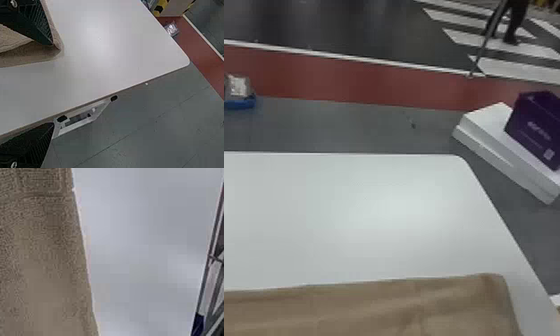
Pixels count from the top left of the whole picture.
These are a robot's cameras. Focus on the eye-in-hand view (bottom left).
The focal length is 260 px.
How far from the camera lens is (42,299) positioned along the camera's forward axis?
244 millimetres

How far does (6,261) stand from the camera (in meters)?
0.198

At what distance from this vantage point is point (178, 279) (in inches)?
21.16

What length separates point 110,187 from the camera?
269 millimetres

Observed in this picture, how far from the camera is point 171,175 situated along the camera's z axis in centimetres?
35.5

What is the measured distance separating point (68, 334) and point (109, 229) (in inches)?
5.29

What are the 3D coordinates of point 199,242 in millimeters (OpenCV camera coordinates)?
(180, -18, 551)

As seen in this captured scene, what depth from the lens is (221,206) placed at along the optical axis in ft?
10.346

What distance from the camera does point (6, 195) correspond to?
0.182 metres

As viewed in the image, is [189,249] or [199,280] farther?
[199,280]

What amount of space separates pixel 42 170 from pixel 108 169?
8.1 cm

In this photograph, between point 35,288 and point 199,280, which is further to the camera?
point 199,280

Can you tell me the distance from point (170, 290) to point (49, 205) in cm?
38.2

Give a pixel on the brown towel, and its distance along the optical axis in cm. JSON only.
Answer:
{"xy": [38, 280], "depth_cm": 23.2}

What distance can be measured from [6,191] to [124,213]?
15.0 cm

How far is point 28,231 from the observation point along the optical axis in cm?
20.5

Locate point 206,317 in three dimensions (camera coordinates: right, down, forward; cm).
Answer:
(194.6, 135.4, 537.9)

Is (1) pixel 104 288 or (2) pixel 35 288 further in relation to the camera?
(1) pixel 104 288
